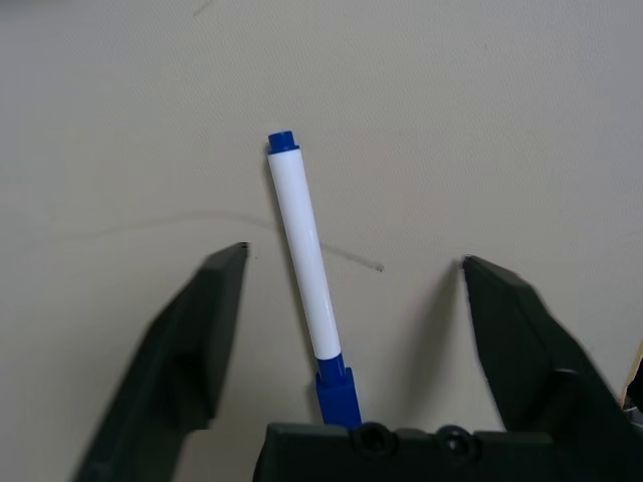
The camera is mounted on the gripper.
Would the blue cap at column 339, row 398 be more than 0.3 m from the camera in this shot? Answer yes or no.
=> no
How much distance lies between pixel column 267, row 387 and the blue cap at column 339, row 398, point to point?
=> roughly 0.028 m
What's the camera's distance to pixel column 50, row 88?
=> roughly 0.124 m
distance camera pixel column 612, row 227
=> roughly 0.147 m
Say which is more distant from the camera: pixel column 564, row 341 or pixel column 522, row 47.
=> pixel column 522, row 47
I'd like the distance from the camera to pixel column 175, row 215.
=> roughly 0.136 m
